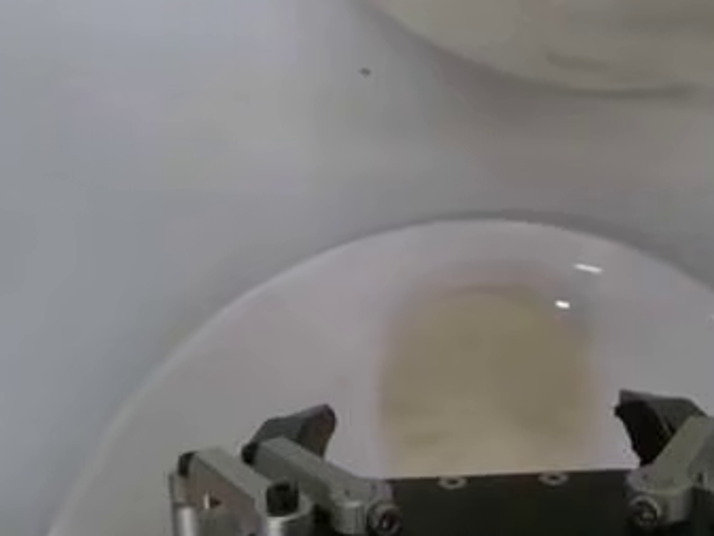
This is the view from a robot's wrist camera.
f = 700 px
Q: For the log: distance between the plate at 246,359 and point 225,401?
A: Approximately 0.6 in.
Q: Give an estimate of the distance between point 501,494 and point 255,265.
A: Approximately 5.6 in.
Q: Camera distance of point 191,412?
A: Approximately 9.8 in.
Q: From point 185,106, how far is point 191,412?
A: Approximately 4.5 in.
Q: how far apart point 208,15 and point 405,212
A: Approximately 4.2 in.
Q: Looking at this photo, what's the depth of the plate at 246,359?
A: Approximately 9.9 in.
